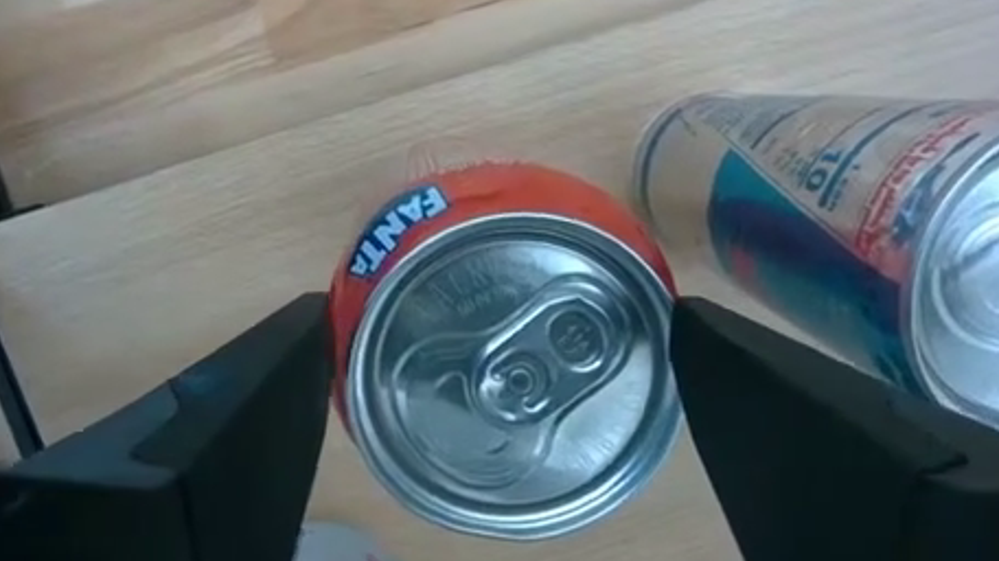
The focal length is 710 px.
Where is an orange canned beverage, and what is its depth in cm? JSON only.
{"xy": [504, 393], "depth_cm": 11.0}
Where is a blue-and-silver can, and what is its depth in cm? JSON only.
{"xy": [919, 224], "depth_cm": 10.4}
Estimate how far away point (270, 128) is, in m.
0.268
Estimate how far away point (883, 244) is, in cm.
10.9
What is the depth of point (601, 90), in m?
0.226
